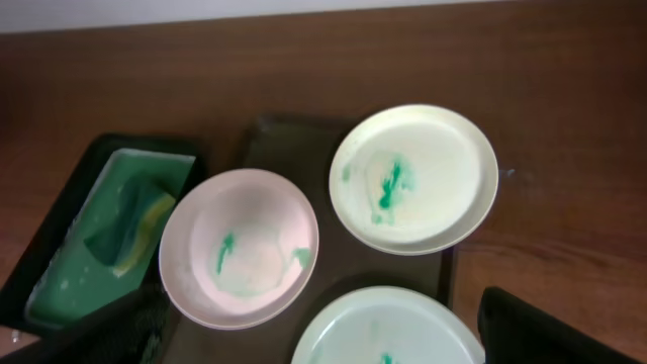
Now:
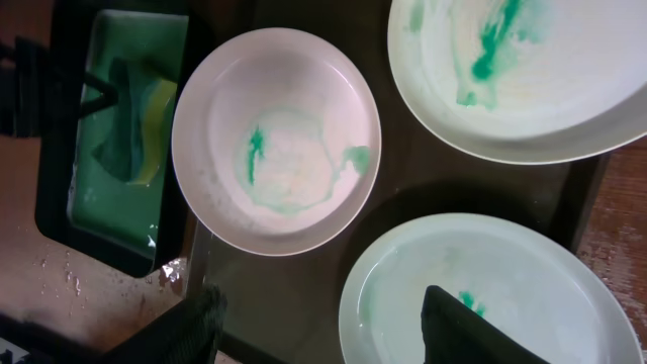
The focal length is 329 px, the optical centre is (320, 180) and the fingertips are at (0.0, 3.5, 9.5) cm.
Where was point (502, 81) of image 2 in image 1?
[396, 210]
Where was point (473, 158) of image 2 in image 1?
[384, 253]
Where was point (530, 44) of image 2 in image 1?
[408, 191]
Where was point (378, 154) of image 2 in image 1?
[315, 252]
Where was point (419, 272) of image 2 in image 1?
[352, 342]
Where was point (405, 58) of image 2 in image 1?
[340, 195]
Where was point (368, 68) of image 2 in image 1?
[314, 198]
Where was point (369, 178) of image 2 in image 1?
[309, 269]
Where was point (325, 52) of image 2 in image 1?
[286, 186]
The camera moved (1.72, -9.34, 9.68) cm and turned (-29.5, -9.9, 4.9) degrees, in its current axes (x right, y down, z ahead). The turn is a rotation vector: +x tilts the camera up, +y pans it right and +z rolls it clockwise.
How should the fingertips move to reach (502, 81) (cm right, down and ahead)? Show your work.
Match in image 1: (396, 210)
Lens distortion: small
With the camera's turn undone = (396, 210) rotated by (29.5, 9.9, -4.9) degrees = (466, 16)
Disparity in y = 16 - 81 = -65 px
Pixels from centre = 16 - 180 = -164 px
Depth = (focal length * move down - pixels from centre * move ahead) / disparity = (329 * (-9.34) - (-164) * 9.68) / (-65) = (-3072.86 - (-1587.52)) / (-65) = -1485.34 / (-65) = 22.9 cm
Right of the camera ≈ 12.9 cm
Down from the camera ≈ -7.0 cm
Offset = (right, down, depth) - fingertips = (12.9, -7.0, 22.9) - (0.0, 3.5, 9.5) = (12.9, -10.5, 13.4) cm
Between the fingers? no
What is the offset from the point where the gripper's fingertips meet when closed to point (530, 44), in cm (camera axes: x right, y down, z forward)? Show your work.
Match in image 1: (408, 191)
Lens distortion: small
With the camera's turn undone = (408, 191) rotated by (29.5, 9.9, -4.9) degrees = (484, -11)
Disparity in y = -11 - 44 = -55 px
Pixels from centre = -11 - 180 = -191 px
Depth = (focal length * move down - pixels from centre * move ahead) / disparity = (329 * (-9.34) - (-191) * 9.68) / (-55) = (-3072.86 - (-1848.88)) / (-55) = -1223.98 / (-55) = 22.3 cm
Right of the camera ≈ 14.4 cm
Down from the camera ≈ -9.3 cm
Offset = (right, down, depth) - fingertips = (14.4, -9.3, 22.3) - (0.0, 3.5, 9.5) = (14.4, -12.8, 12.8) cm
Between the fingers? no
